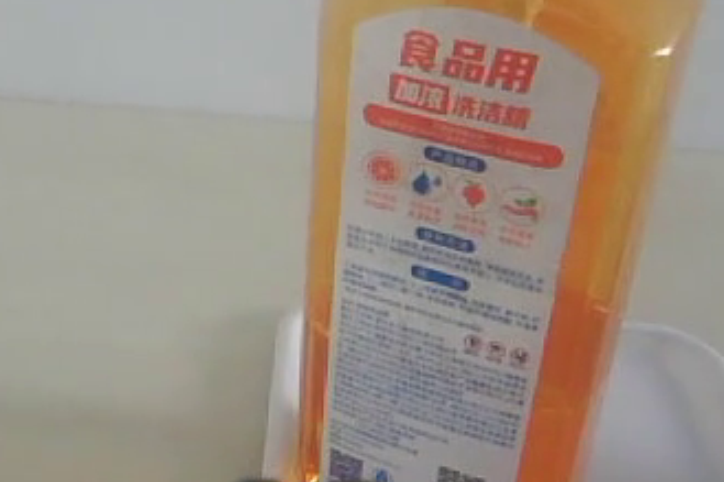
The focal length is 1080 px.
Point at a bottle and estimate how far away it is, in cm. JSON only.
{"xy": [507, 27], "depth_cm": 25.0}
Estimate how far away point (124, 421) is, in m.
0.406
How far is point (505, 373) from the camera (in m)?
0.293
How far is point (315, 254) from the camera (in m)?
0.306
